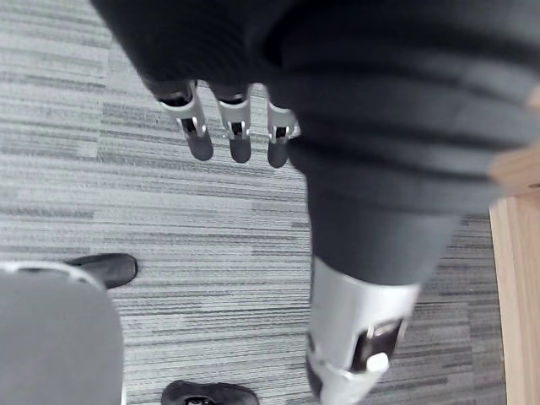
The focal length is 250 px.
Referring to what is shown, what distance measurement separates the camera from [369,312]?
2.57 inches

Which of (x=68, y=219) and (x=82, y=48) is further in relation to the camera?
(x=82, y=48)

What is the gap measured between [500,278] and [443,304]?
0.705 ft

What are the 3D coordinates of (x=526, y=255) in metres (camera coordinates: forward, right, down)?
(0.727, 0.715, 0.130)

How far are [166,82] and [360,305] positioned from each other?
0.083 m

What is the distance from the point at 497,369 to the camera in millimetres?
728

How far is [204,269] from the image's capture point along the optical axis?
1.794ft

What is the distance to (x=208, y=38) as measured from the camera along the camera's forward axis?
5.2cm

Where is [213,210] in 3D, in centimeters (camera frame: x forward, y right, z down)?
(56.6, -13.9, 0.1)

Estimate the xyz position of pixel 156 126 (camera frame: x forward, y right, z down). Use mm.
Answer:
(554, -260, -179)

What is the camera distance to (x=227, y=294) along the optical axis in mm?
553

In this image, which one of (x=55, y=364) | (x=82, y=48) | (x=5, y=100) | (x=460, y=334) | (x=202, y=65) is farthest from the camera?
(x=460, y=334)

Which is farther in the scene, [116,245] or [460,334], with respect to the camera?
[460,334]

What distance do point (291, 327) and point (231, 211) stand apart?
0.299 metres

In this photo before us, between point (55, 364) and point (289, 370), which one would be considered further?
point (289, 370)

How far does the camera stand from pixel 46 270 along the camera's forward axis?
0.193 m

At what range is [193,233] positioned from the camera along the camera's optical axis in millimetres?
549

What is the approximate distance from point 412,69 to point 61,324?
0.235m

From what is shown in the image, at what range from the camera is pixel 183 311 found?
526 mm

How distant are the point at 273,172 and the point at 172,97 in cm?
51.1

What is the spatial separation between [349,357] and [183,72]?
90 mm

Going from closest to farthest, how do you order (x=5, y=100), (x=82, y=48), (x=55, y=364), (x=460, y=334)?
(x=55, y=364), (x=5, y=100), (x=82, y=48), (x=460, y=334)

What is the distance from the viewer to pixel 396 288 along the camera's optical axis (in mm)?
63
